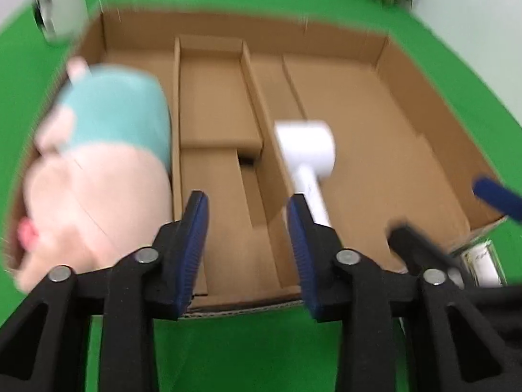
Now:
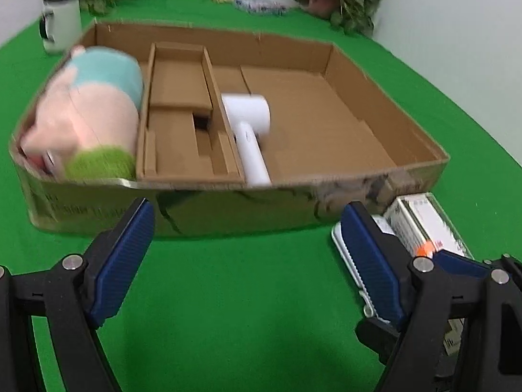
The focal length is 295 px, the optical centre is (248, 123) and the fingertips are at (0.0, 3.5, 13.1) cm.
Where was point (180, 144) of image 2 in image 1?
[225, 212]
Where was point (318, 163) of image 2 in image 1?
[381, 199]
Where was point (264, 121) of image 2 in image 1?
[327, 161]
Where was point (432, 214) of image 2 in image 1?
[489, 267]
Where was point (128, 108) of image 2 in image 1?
[155, 182]
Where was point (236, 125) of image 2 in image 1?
[296, 172]
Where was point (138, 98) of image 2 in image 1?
[166, 148]
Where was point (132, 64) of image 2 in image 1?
[151, 90]
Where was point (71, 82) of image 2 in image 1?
[68, 142]
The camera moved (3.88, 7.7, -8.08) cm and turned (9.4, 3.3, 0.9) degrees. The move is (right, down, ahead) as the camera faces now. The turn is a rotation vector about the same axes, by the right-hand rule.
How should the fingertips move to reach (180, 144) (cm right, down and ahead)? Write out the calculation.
Match in image 1: (225, 212)
Lens distortion: small
Without the rotation = (225, 212) rotated by (-9.4, -3.3, -0.9) degrees = (208, 269)
Disparity in y = 269 - 144 = 125 px
Pixels from centre = 269 - 123 = 146 px
Depth = (focal length × move down - pixels from centre × move ahead) / disparity = (295 × 7.7 - 146 × (-8.08)) / 125 = (2271.5 - (-1179.68)) / 125 = 3451.18 / 125 = 27.6 cm
Right of the camera ≈ -6.6 cm
Down from the camera ≈ 2.0 cm
Offset = (right, down, depth) - fingertips = (-6.6, 2.0, 27.6) - (0.0, 3.5, 13.1) = (-6.6, -1.5, 14.5) cm
Would closing now pinch that exact spot? no
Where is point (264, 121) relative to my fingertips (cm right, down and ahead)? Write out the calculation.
Match in image 1: (327, 161)
Lens distortion: small
Without the rotation = (327, 161) rotated by (-9.4, -3.3, -0.9) degrees = (312, 210)
Disparity in y = 210 - 121 = 89 px
Pixels from centre = 210 - 123 = 87 px
Depth = (focal length × move down - pixels from centre × move ahead) / disparity = (295 × 7.7 - 87 × (-8.08)) / 89 = (2271.5 - (-702.96)) / 89 = 2974.46 / 89 = 33.4 cm
Right of the camera = (x - centre x) × depth / focal length = (264 - 248) × 33.4 / 295 = 1.8 cm
Down from the camera = (y - centre y) × depth / focal length = (121 - 123) × 33.4 / 295 = -0.2 cm
Offset = (right, down, depth) - fingertips = (1.8, -0.2, 33.4) - (0.0, 3.5, 13.1) = (1.8, -3.7, 20.3) cm
Would closing now pinch that exact spot? no
